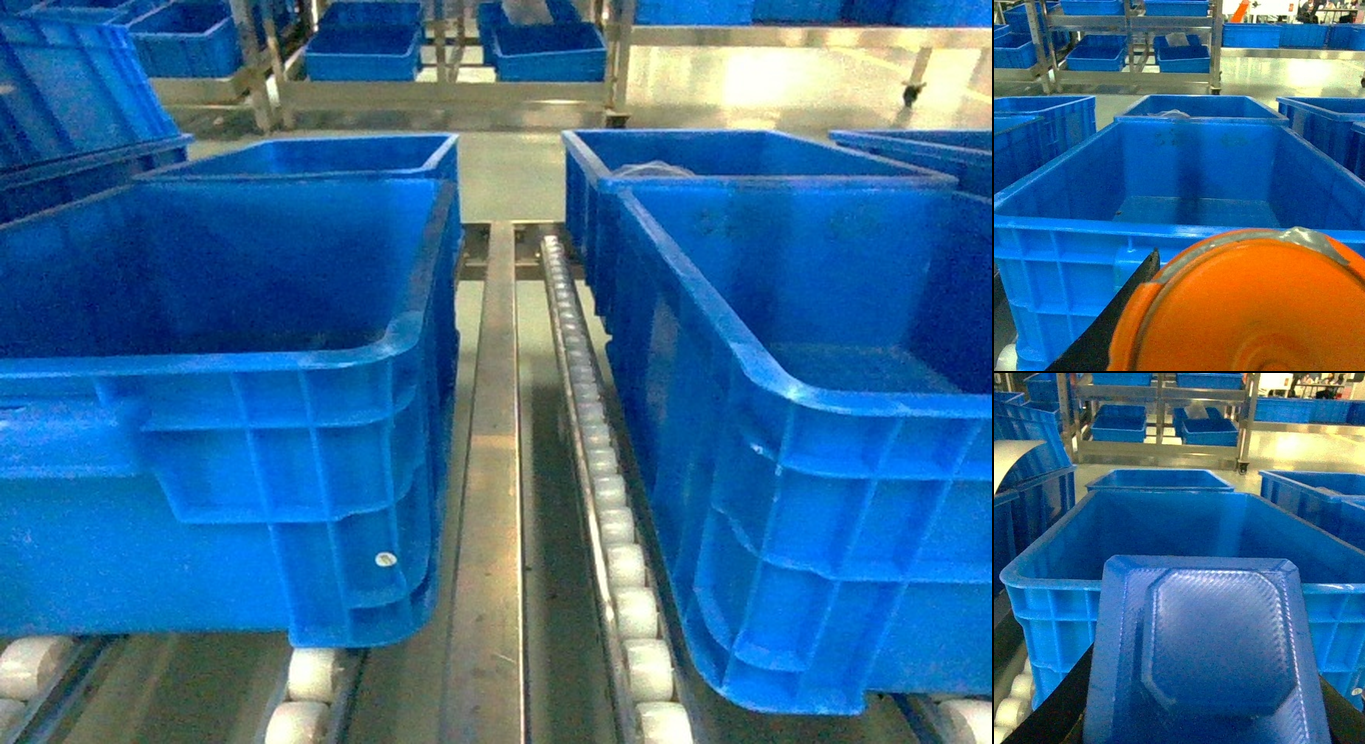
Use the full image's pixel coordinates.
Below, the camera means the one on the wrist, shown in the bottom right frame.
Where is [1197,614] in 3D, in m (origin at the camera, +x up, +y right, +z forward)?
(-0.011, 0.004, 0.065)

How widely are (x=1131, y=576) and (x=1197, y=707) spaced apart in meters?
0.029

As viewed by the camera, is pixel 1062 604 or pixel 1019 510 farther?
pixel 1019 510

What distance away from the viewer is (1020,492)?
59.7cm

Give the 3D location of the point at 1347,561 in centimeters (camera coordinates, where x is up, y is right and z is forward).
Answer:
(-0.3, 16.4, 31.4)

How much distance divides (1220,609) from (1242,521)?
57.4cm

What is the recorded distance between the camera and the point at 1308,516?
0.713 m

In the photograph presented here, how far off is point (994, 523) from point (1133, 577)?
1.692ft

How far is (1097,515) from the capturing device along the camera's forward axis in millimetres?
569

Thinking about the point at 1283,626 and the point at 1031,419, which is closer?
the point at 1283,626

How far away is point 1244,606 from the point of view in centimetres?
6.6

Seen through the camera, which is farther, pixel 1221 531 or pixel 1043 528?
pixel 1043 528

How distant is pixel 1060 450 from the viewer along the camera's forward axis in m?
0.899

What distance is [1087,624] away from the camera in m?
0.222

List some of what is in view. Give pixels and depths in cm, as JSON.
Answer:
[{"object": "pale curved sheet", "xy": [994, 469], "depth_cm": 51.5}]

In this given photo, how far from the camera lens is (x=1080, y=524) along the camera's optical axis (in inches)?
16.99

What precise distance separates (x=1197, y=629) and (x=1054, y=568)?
272mm

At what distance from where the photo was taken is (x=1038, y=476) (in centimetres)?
69.0
